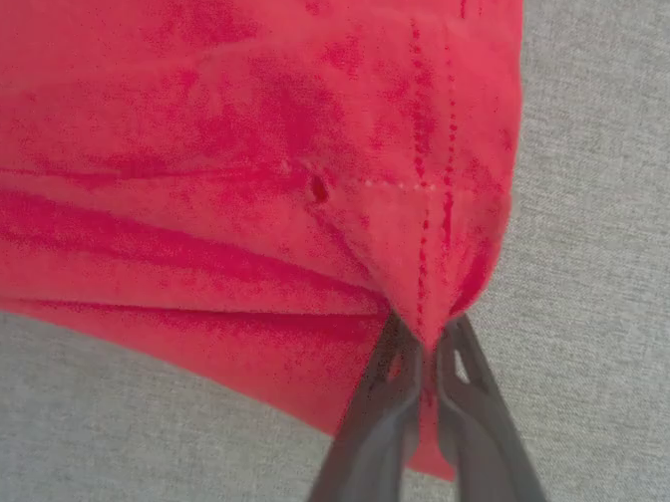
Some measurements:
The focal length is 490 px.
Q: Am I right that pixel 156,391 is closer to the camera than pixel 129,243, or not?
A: No
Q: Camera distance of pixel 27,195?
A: 15.2 cm
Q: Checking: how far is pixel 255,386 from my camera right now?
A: 16.0 cm
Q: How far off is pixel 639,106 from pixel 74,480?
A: 22.8 cm
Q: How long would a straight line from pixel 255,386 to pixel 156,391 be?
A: 3.5 cm
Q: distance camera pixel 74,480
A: 17.7 cm
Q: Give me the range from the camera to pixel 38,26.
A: 16.4 cm
